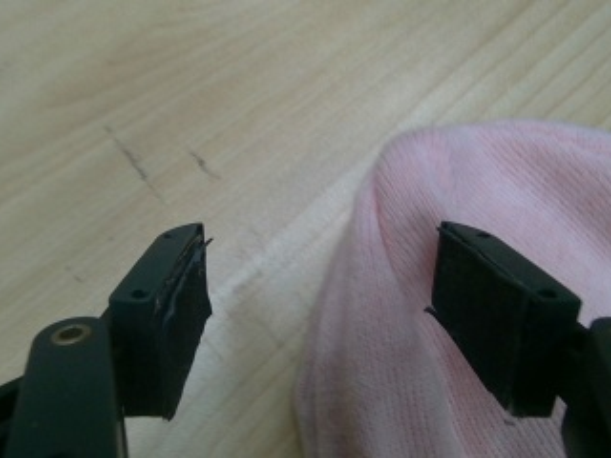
**Which is farther from the spot the photo was taken from, the spot at <197, 58> or the spot at <543, 382>?**
The spot at <197, 58>, I'd say.

**The spot at <608, 84> or the spot at <552, 380>: which one is farther away from the camera?**
That's the spot at <608, 84>.

**Can you tell how far the spot at <564, 71> is from the camera?**
Approximately 17.8 cm.

**How far is the spot at <25, 63> from where the picture was taken?**
The camera is 16.9 cm from the spot at <25, 63>.

**Need depth of the spot at <182, 35> from the camera.**
17.5 cm or so.

**distance the spot at <552, 380> and the spot at <182, 35>**
I'd say 17.8 cm.

